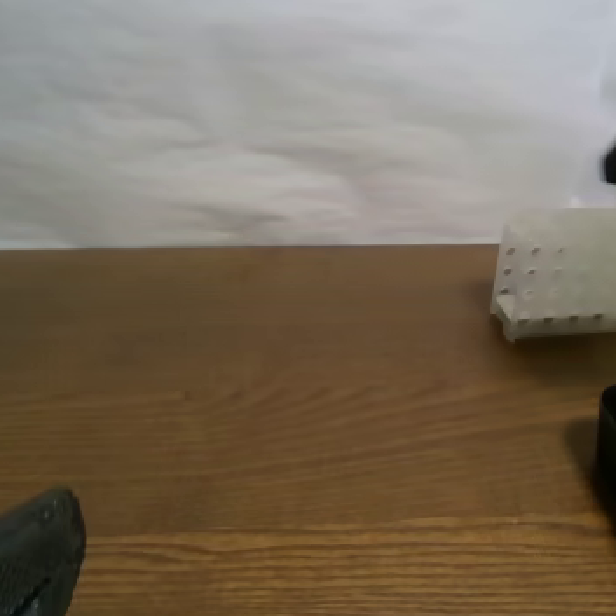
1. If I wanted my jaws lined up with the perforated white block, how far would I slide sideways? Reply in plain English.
Best guess: 18.8 centimeters right.
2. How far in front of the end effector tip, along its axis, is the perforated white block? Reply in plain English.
35.3 centimeters forward.
